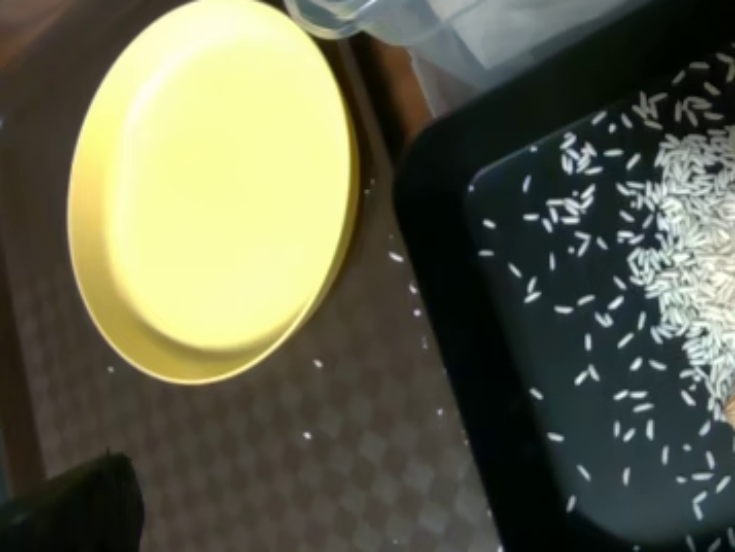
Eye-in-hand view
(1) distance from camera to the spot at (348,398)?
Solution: Around 29.8 centimeters.
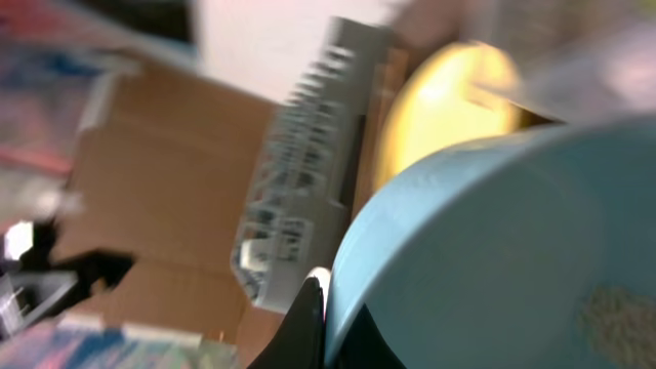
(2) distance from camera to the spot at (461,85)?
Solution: Around 31.4 centimeters.
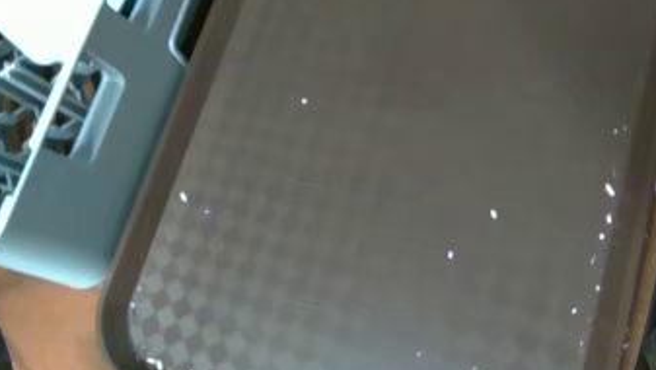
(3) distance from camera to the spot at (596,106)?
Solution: Around 35.5 centimeters.
